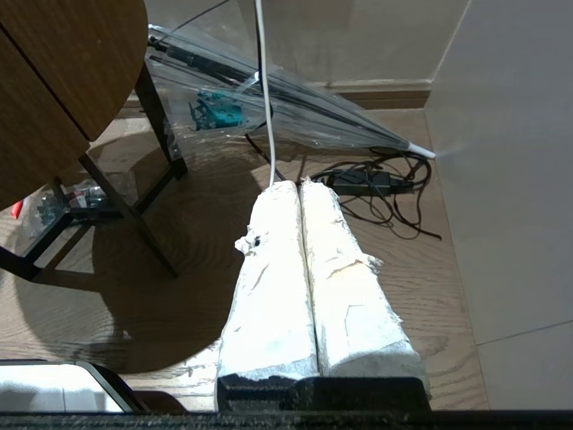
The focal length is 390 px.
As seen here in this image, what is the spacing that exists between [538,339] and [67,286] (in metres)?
0.774

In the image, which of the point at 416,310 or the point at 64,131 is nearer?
the point at 64,131

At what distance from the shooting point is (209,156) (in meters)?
0.821

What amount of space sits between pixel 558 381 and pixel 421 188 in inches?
16.17

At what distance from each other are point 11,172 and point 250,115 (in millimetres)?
489

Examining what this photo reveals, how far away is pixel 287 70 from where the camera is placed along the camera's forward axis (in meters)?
0.785

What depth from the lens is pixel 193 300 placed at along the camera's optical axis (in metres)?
0.705

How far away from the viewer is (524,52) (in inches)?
20.39

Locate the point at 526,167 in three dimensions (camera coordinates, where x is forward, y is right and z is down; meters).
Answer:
(0.525, 0.316, -0.063)

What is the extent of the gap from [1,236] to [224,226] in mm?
463

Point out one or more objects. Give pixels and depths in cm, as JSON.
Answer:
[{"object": "wooden floor", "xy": [184, 267], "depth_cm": 72.9}]

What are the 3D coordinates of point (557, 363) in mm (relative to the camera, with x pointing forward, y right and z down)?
(481, 328, 180)

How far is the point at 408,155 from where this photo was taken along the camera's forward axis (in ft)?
2.734

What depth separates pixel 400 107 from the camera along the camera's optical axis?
2.911 feet

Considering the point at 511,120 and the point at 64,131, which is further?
the point at 511,120

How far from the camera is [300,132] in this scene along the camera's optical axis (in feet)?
2.606

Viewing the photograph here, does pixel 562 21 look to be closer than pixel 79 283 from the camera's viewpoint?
Yes

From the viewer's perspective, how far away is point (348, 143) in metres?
0.817
